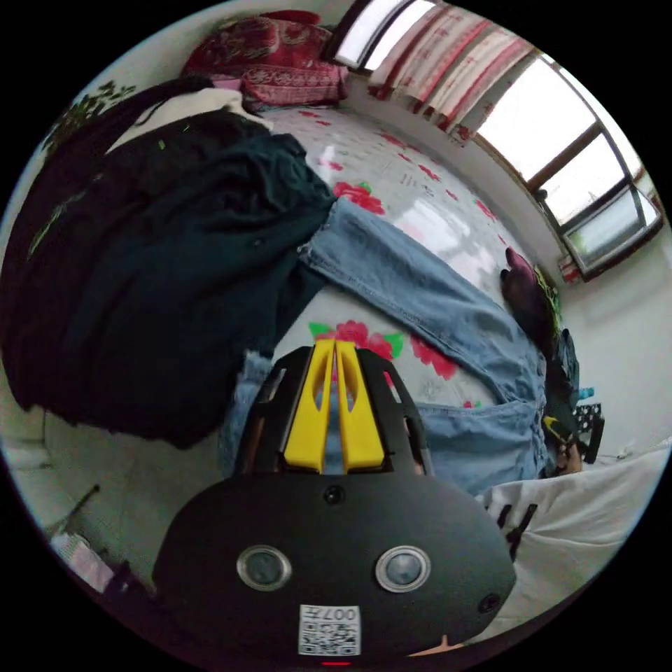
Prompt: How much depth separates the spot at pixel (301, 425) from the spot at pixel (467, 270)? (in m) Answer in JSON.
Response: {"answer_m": 0.487}

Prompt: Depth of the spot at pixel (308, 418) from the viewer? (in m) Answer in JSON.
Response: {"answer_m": 0.075}

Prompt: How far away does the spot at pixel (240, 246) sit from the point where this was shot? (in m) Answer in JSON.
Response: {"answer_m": 0.237}

